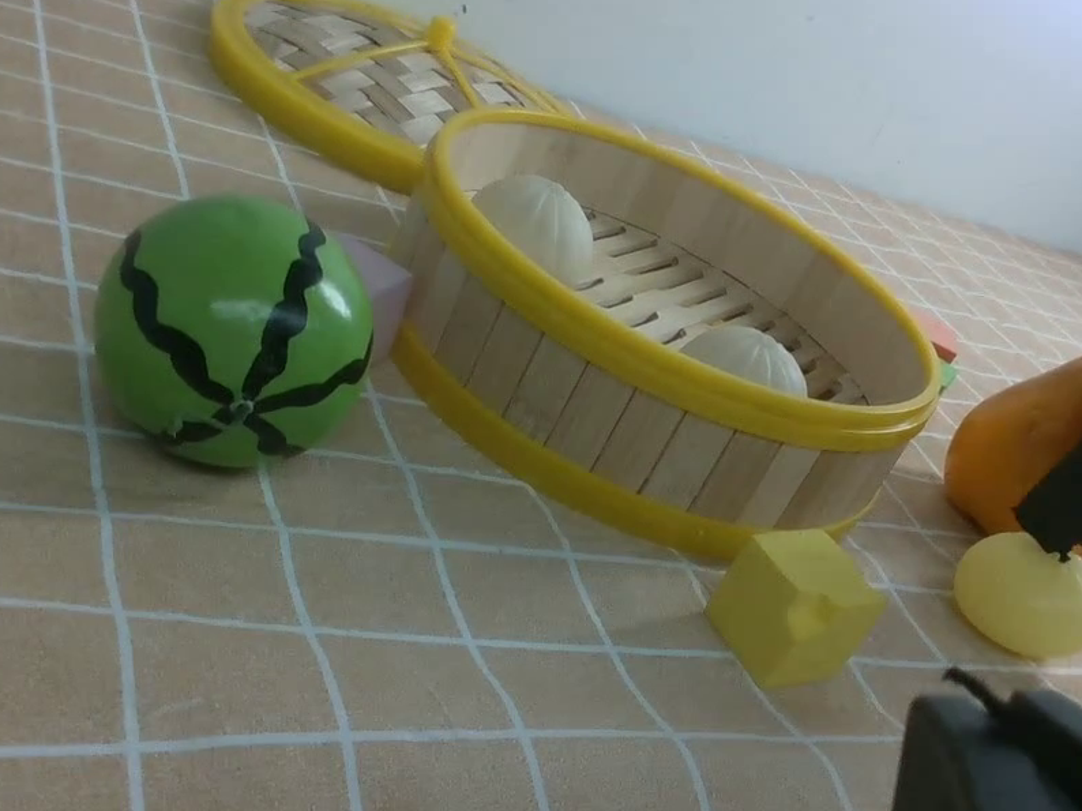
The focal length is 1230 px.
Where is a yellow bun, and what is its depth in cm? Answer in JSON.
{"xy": [1028, 600], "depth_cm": 44.5}
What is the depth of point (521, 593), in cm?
36.8
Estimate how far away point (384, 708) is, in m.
0.307
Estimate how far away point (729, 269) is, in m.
0.575
